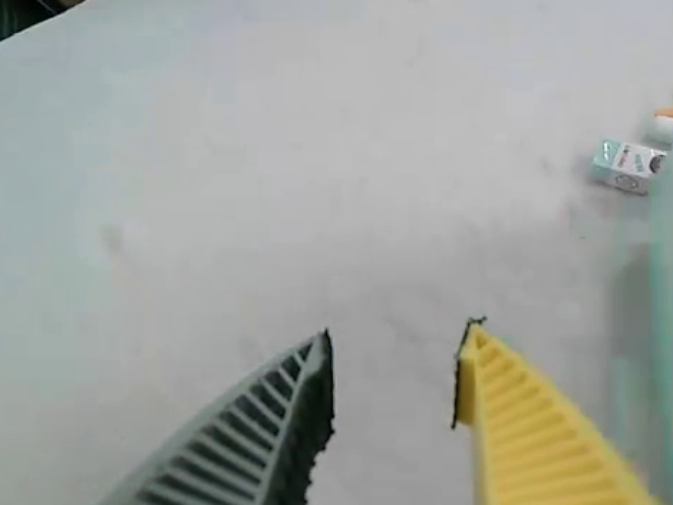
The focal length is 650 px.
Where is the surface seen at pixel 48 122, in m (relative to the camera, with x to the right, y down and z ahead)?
(-0.191, -0.087, 0.444)

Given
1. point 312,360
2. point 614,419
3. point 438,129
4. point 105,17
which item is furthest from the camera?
point 105,17

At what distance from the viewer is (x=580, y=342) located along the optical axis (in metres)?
0.276

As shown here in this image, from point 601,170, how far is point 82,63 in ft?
1.153

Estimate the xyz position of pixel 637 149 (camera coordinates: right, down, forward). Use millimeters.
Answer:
(143, -49, 300)

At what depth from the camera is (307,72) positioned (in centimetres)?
39.6

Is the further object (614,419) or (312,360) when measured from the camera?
(614,419)

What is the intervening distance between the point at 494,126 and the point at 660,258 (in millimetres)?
111

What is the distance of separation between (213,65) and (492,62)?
18.0cm

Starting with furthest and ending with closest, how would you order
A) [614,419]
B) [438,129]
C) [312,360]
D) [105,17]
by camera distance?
[105,17] > [438,129] > [614,419] > [312,360]

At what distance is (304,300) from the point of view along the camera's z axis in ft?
1.087

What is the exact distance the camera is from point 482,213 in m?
0.318

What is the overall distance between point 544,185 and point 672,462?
135mm

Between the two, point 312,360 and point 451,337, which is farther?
point 451,337

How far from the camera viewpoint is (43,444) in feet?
1.126

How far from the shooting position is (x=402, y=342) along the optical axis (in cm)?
30.3

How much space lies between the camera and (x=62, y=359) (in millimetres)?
361

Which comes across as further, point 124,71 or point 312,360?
point 124,71

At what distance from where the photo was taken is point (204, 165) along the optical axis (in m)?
0.389

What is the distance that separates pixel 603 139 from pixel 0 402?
34.3 centimetres

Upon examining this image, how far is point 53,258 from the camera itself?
1.289 feet

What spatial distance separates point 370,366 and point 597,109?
172 mm

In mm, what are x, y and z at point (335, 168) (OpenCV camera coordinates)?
(-1, -47, 360)
